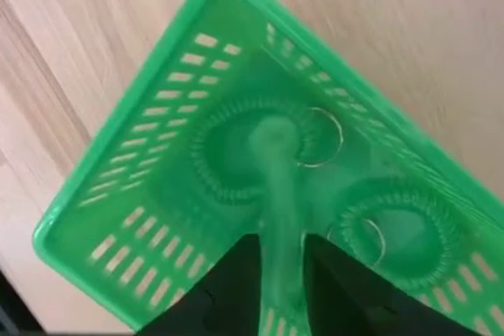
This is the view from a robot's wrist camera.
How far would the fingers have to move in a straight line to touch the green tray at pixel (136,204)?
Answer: roughly 8.0 cm
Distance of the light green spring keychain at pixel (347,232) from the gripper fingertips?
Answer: roughly 6.5 cm
